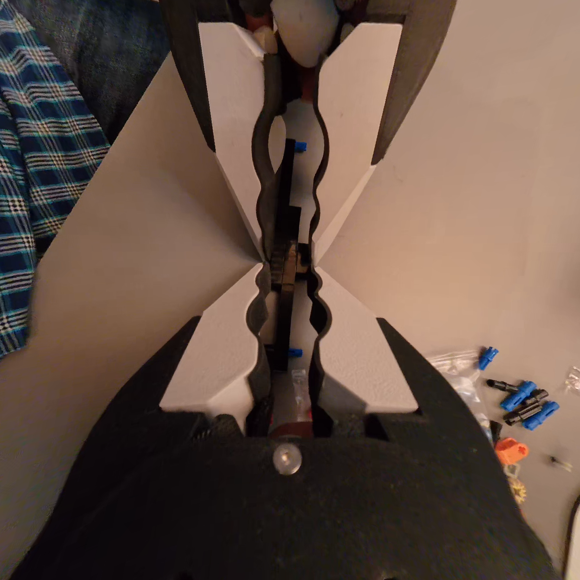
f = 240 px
lens-to-blue pin at (x=295, y=352) distance (cm): 14.5
lens-to-point at (x=320, y=354) distance (cm): 7.7
lens-to-point at (x=48, y=323) distance (cm): 14.2
lens-to-point at (x=508, y=125) distance (cm): 18.3
lens-to-point at (x=333, y=297) distance (cm): 10.3
lens-to-point at (x=198, y=350) distance (cm): 7.8
depth to the point at (x=352, y=411) (cm): 6.6
